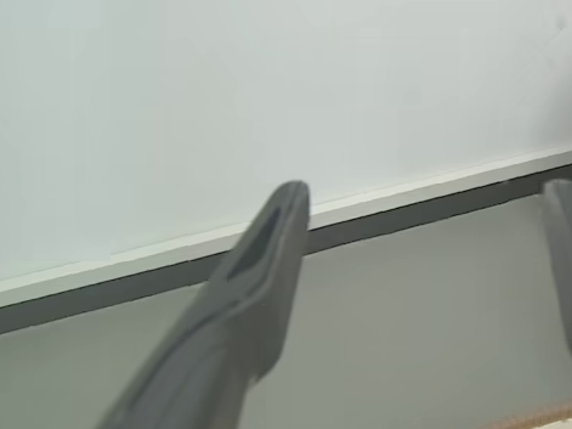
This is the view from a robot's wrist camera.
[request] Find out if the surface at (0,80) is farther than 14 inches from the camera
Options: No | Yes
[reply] Yes
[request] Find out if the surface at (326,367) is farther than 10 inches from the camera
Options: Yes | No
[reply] Yes
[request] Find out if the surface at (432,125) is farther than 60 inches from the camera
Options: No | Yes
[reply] No
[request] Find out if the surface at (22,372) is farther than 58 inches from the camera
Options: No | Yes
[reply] No
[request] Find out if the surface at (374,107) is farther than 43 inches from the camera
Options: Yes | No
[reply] No
